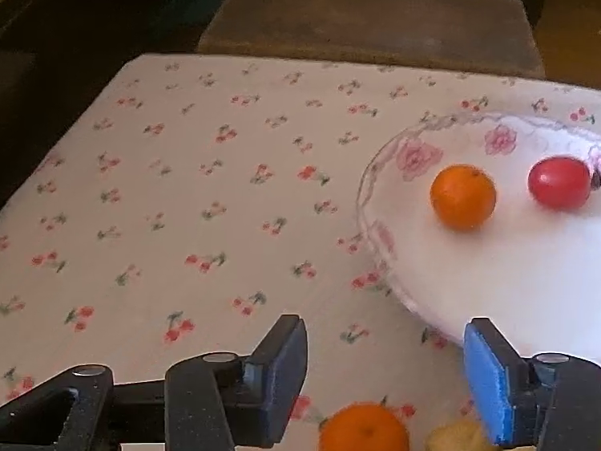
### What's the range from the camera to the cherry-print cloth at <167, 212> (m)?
0.303

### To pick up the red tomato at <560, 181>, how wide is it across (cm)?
3.6

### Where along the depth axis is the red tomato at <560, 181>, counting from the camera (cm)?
32.0

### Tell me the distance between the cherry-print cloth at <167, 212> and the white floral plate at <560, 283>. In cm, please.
20.7

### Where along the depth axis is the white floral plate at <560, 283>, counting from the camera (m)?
0.292

